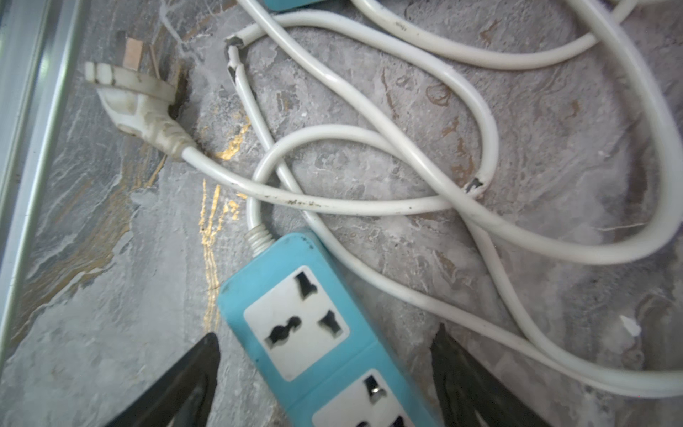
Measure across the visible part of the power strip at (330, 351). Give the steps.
Physical span: about 4.8 cm
Opposite edges: (272, 390), (370, 325)
Span in the image = sqrt((370 - 272)^2 + (390 - 325)^2) = 118 px
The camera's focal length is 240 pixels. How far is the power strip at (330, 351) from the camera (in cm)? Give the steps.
Depth = focal length * physical span / span in the image = 240 * 4.8 / 118 = 9.8 cm
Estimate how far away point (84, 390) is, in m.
0.128
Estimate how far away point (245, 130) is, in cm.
13.0
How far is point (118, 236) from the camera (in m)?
0.130
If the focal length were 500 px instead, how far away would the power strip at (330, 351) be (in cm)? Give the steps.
Depth = focal length * physical span / span in the image = 500 * 4.8 / 118 = 20.3 cm
